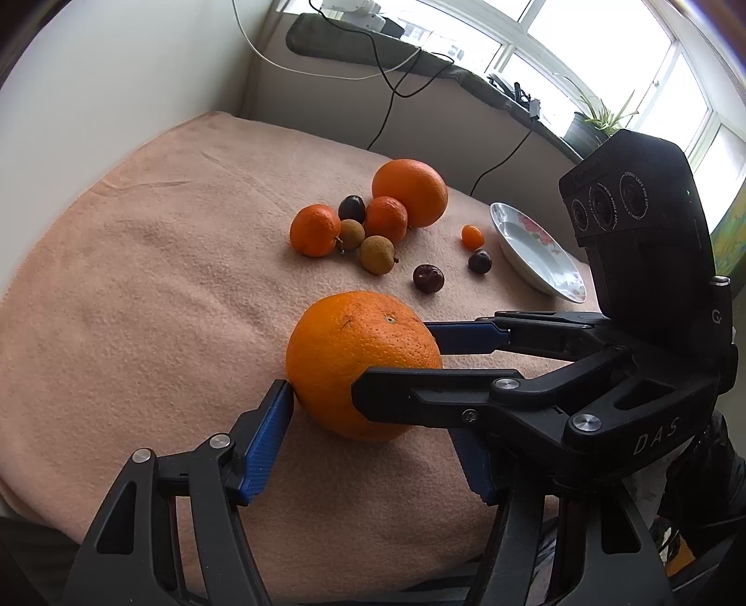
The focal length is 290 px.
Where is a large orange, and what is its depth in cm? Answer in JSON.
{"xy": [348, 333], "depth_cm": 10.5}
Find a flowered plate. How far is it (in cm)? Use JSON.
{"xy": [532, 251], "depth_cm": 36.7}
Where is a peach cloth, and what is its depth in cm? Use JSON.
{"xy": [148, 318], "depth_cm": 12.1}
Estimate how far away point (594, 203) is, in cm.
9.8
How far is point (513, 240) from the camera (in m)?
0.36
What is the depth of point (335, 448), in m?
0.12
